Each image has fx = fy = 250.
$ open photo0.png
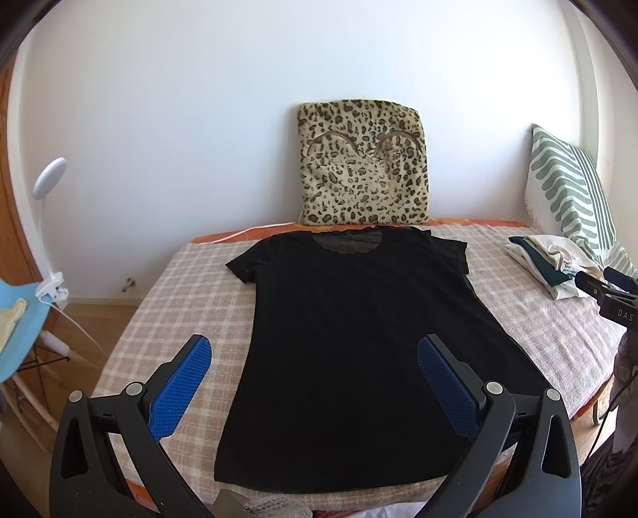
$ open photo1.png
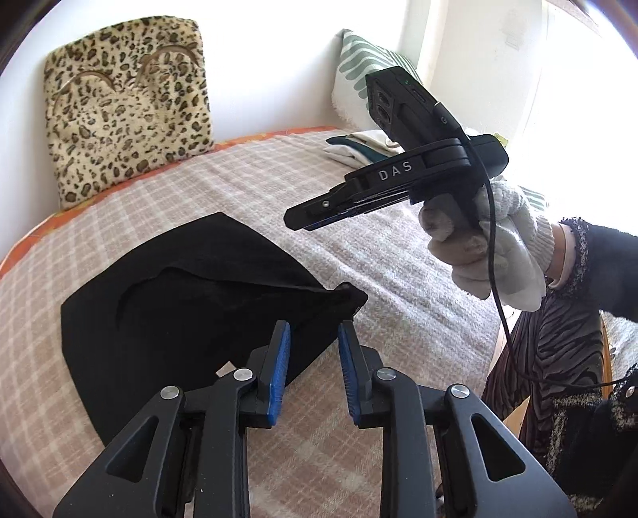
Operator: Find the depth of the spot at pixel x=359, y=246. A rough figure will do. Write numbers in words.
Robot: Eleven inches
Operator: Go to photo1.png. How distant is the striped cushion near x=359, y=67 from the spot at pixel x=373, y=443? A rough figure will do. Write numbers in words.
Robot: Thirty-eight inches
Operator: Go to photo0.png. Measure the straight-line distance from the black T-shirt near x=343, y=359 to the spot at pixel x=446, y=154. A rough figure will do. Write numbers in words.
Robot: Twenty-eight inches
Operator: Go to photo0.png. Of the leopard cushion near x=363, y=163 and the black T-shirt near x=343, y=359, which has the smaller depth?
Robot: The black T-shirt
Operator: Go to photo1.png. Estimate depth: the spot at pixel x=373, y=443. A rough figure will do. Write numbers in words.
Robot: Five inches
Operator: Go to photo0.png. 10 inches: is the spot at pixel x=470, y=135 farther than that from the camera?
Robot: Yes
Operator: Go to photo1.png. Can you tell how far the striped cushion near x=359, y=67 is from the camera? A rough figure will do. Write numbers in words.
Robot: Twenty-five inches
